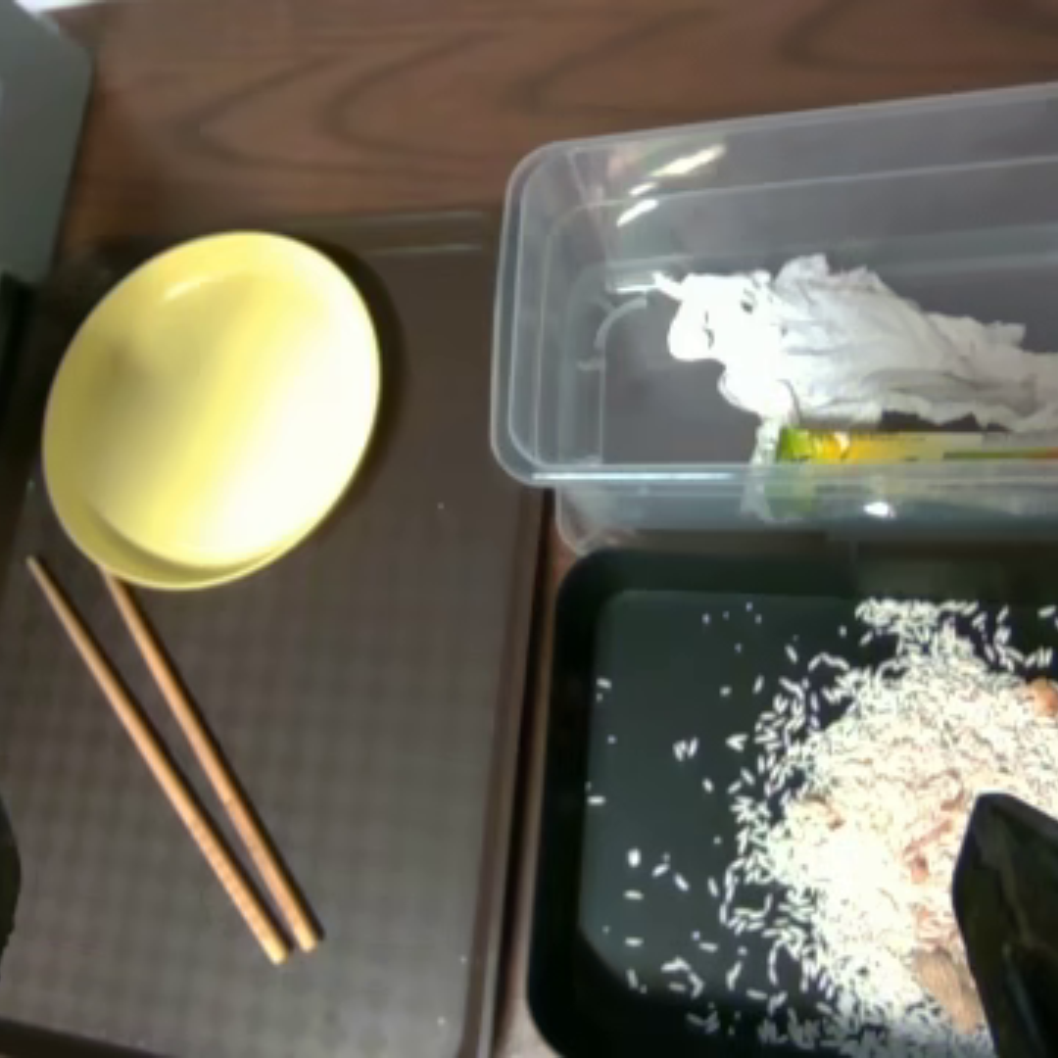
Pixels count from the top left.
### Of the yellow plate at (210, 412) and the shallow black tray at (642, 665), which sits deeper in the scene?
the yellow plate

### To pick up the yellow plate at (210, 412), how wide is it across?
about 7.4 inches

